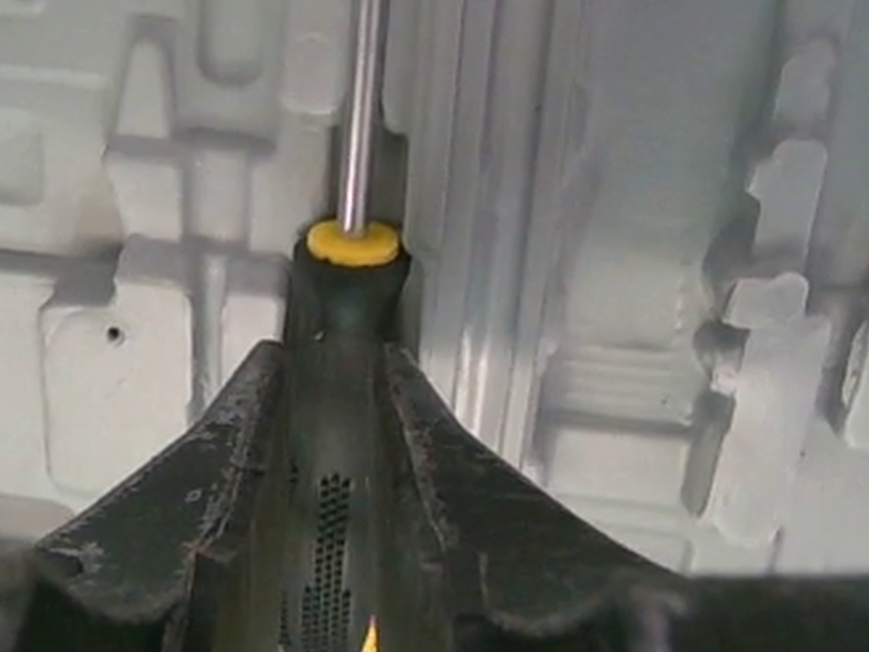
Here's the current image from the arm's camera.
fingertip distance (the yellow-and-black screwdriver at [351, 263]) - 0.6 inches
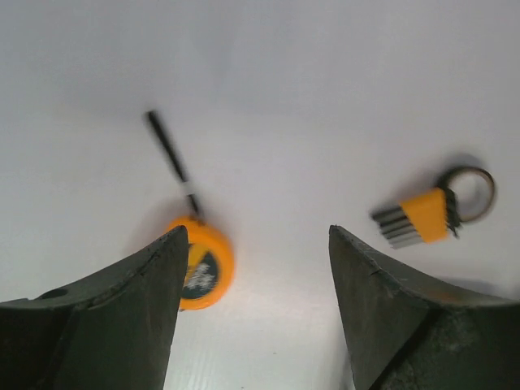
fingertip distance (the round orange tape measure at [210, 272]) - 3.2 inches
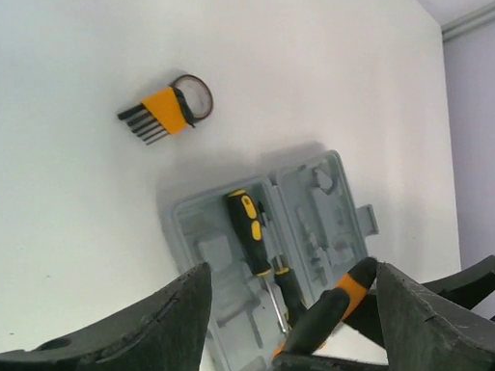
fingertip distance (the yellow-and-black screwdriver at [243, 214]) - 8.2 inches
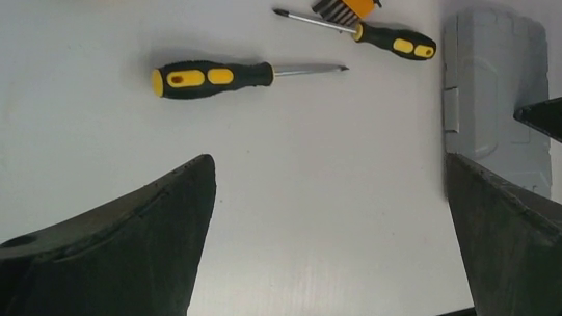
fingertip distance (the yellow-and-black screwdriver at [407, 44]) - 9.2 inches
